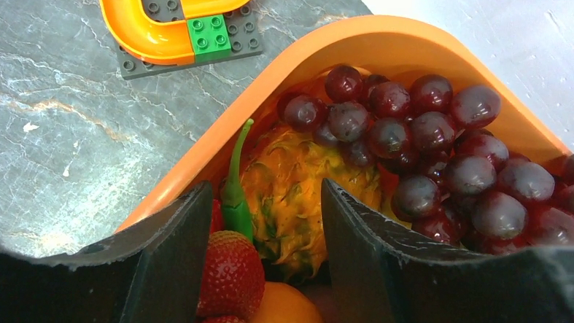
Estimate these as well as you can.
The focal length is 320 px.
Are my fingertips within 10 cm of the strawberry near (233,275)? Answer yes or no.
yes
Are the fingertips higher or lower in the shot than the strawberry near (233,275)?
higher
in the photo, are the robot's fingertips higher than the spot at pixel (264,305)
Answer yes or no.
yes
